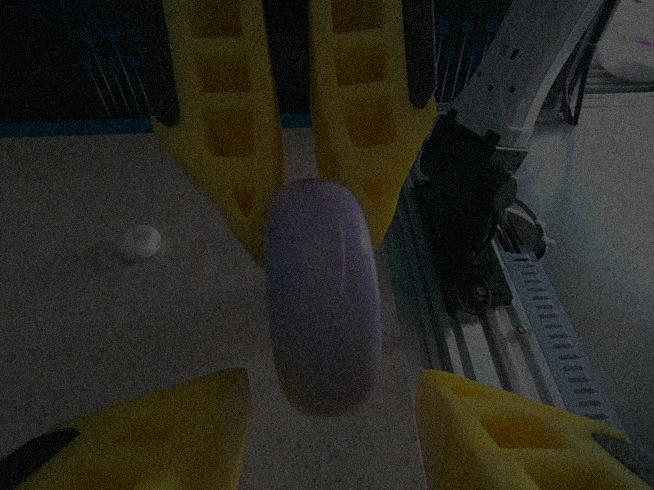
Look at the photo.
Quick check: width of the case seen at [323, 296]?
1.8 cm.
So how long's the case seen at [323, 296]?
4.3 cm.
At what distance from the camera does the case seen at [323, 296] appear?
6.1 cm.
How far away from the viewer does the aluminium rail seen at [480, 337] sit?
38.3 cm.
